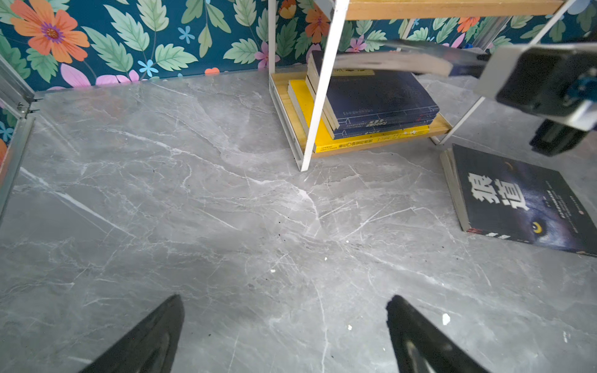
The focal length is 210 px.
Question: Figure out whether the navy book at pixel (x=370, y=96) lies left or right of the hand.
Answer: Right

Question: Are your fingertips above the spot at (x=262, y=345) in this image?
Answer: Yes

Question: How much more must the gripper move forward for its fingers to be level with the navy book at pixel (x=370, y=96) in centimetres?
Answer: 27.9 centimeters

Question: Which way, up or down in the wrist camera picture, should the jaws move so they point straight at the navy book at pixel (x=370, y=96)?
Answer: Up

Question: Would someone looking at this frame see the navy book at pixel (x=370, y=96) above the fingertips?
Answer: Yes

